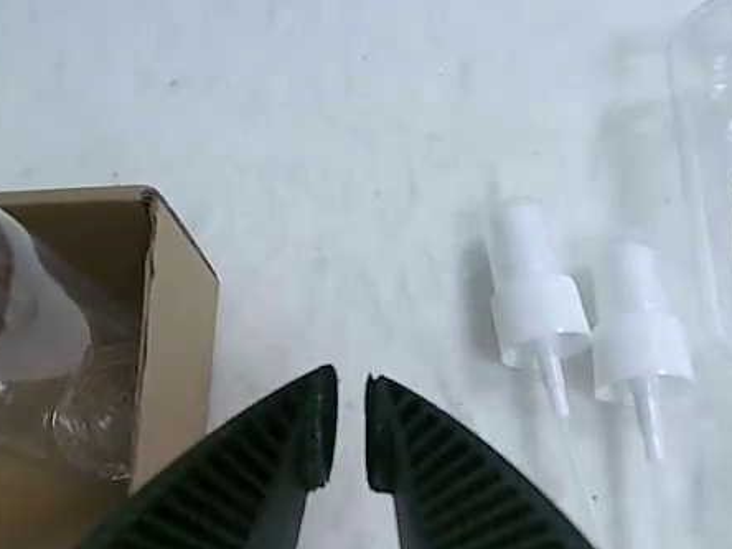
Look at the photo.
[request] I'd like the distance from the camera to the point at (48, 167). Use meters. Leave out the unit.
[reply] 0.248
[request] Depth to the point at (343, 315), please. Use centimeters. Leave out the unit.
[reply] 21.3
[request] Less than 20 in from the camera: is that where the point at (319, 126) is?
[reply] Yep
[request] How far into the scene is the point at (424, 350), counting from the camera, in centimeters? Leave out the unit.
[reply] 20.5
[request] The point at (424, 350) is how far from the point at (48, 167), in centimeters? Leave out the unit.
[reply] 14.0
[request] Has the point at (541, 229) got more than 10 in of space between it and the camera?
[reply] Nope
